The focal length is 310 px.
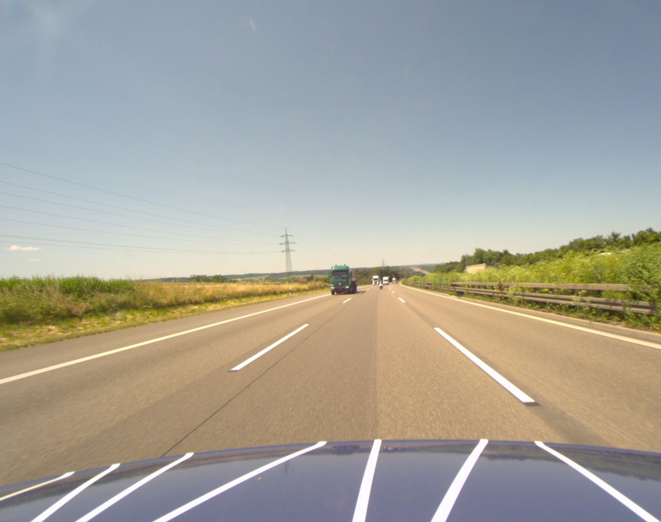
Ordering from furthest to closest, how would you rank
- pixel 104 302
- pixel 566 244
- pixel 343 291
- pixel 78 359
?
pixel 566 244
pixel 343 291
pixel 104 302
pixel 78 359

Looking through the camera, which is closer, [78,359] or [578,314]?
[78,359]

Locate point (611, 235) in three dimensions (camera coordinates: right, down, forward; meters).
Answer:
(42.13, -3.98, 41.17)

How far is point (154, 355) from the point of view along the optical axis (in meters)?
8.55

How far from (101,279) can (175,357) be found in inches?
581

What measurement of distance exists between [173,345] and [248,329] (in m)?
2.82

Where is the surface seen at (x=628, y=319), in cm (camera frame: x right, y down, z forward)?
(764, 147, 684)

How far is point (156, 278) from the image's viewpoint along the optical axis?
23.5 meters

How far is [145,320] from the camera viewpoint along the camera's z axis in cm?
1845

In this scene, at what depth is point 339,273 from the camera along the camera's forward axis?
40806 mm

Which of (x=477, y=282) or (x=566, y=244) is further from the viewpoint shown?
(x=566, y=244)

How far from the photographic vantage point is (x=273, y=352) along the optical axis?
772 cm

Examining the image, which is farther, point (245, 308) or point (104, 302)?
point (245, 308)

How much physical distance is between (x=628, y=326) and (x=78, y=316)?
20.8 m

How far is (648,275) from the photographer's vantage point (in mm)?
6359

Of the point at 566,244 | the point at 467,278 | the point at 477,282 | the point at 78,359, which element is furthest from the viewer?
the point at 566,244

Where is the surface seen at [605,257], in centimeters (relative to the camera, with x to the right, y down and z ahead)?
(936, -15, 935)

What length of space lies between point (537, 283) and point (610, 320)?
451 cm

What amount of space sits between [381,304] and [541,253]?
179ft

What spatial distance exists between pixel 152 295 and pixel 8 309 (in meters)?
7.02

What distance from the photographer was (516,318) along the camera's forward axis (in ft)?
36.0

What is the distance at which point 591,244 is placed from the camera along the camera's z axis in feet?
141

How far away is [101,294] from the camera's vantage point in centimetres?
1944
